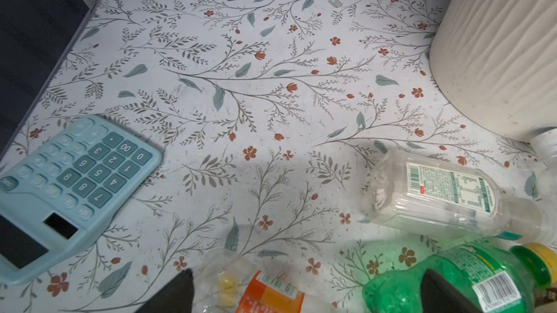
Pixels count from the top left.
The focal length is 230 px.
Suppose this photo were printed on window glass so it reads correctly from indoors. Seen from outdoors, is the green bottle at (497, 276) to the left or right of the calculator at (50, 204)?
left
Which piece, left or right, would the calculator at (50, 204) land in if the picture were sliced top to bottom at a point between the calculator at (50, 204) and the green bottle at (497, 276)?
left
